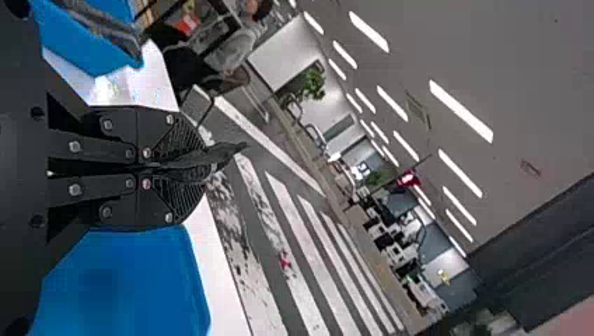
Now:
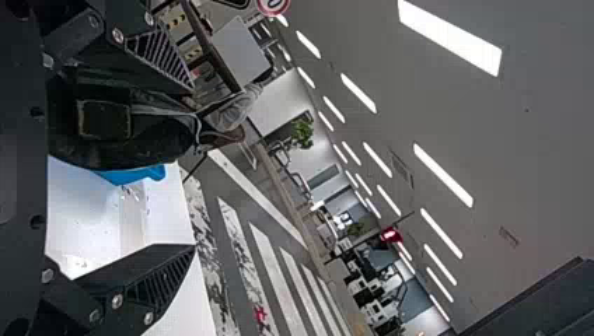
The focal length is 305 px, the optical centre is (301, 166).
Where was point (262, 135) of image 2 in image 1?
[273, 89]
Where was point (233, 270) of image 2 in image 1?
[251, 214]
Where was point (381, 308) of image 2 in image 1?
[401, 250]
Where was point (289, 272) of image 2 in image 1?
[308, 217]
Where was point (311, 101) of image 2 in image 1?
[321, 49]
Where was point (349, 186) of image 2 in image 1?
[365, 136]
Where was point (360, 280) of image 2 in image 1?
[380, 226]
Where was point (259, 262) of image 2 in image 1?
[278, 209]
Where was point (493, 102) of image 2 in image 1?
[516, 20]
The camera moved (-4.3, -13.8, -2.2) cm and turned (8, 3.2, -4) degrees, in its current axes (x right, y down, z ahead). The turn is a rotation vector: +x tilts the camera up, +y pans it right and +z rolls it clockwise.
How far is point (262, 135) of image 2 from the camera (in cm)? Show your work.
Same point in image 1: (273, 89)
Lens distortion: small
With the camera's turn undone = (273, 89) rotated by (-8, -3.2, 4) degrees = (261, 130)
Shift in y = 130 − 135 = -5 px, too small to triangulate
Depth ≈ 648.1 cm
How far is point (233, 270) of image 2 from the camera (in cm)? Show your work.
Same point in image 1: (251, 214)
Lens distortion: small
With the camera's turn undone = (251, 214) rotated by (-8, -3.2, 4) degrees = (226, 255)
Shift in y = 255 − 270 = -15 px
Pixels from centre = 255 − 166 = 89 px
Depth = (focal length × move down − pixels from centre × move ahead) / shift = (305 × (-13.8) − 89 × (-2.2)) / (-15) = (-4209 − (-195.8)) / (-15) = -4013.2 / (-15) = 267.5 cm
